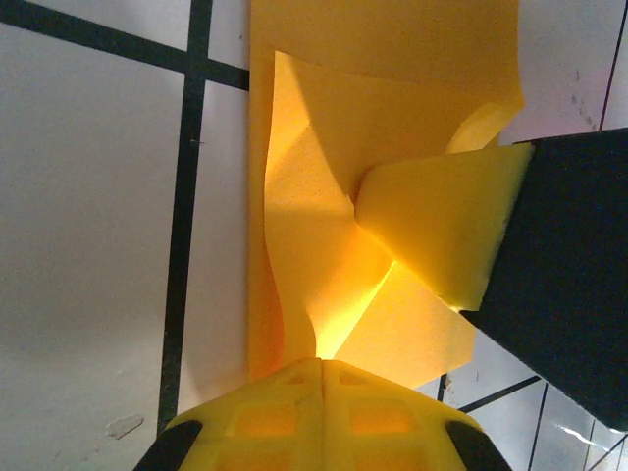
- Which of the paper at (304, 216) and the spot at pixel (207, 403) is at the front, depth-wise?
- the spot at pixel (207, 403)
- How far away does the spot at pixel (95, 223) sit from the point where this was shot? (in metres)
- 0.066 m
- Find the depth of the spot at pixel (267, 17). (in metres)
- 0.078 m
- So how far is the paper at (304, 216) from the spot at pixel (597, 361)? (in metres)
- 0.061 m
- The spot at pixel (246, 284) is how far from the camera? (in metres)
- 0.086 m
